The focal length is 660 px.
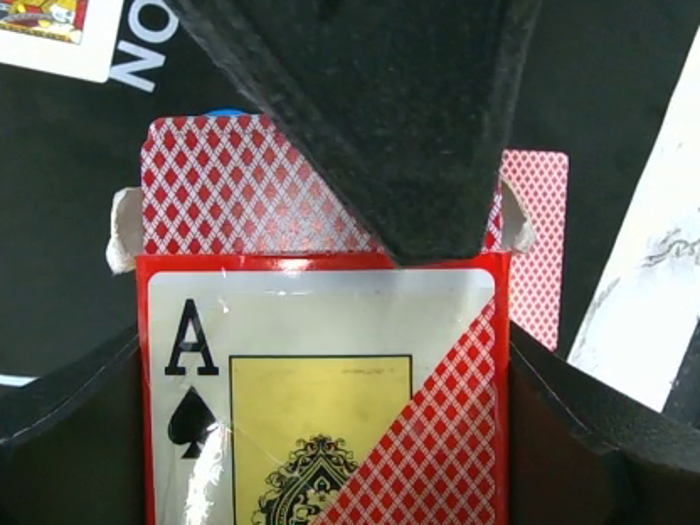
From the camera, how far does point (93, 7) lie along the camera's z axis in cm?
29.3

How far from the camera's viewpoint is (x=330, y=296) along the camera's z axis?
0.11 m

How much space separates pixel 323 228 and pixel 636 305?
221 mm

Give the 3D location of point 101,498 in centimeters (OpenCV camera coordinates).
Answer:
(-3.6, 3.5, 9.8)

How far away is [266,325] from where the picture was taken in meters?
0.11

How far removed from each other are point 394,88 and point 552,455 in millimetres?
52

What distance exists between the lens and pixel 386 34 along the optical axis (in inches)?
2.72

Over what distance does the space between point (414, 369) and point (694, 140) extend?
0.23 metres

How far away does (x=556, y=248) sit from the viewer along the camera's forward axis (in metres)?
0.29

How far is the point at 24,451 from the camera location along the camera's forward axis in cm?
7.6

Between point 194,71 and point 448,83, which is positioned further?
point 194,71

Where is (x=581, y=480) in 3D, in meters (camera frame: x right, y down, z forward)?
(0.027, 0.025, 0.076)

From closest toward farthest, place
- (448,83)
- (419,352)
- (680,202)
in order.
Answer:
(448,83), (419,352), (680,202)

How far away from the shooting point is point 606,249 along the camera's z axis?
288mm

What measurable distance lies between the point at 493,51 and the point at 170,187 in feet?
0.21

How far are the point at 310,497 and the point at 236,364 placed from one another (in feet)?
0.09

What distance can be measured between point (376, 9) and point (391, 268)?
51 mm

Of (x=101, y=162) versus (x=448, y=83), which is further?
(x=101, y=162)

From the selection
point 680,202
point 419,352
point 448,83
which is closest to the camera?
point 448,83

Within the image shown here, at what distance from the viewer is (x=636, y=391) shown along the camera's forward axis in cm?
29.2

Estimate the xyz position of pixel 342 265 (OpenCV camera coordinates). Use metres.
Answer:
(-0.001, 0.000, 0.111)

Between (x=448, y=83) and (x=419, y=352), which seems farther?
(x=419, y=352)

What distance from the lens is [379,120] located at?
73 mm
